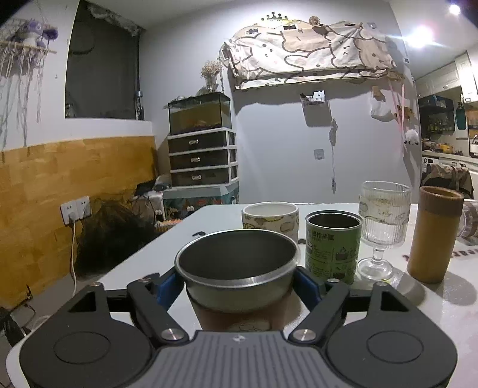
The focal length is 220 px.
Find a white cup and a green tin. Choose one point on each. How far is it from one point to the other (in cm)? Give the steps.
White cup: pixel (279, 217), depth ≈ 22.7 cm
Green tin: pixel (332, 243), depth ≈ 23.8 cm
Offset across the image ≈ 7.1 cm
Depth offset = 23.8 - 22.7 = 1.1 cm
Straight-line distance = √(offset across the image² + depth offset²) = √(7.1² + 1.1²) = 7.2 cm
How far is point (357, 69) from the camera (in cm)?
89.0
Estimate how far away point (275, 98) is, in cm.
110.4
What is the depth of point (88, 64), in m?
0.791
